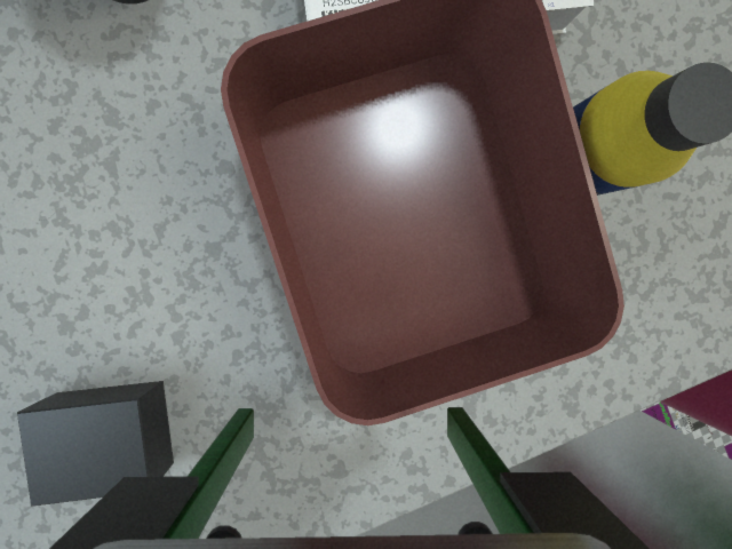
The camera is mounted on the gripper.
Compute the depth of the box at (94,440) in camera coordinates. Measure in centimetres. 23.1 centimetres
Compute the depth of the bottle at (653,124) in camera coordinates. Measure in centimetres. 17.2 centimetres
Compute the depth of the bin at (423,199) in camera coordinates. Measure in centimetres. 26.4 centimetres
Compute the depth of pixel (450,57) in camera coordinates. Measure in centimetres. 26.0 centimetres
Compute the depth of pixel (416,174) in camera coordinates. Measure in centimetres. 26.3 centimetres
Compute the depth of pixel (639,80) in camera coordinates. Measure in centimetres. 18.6 centimetres
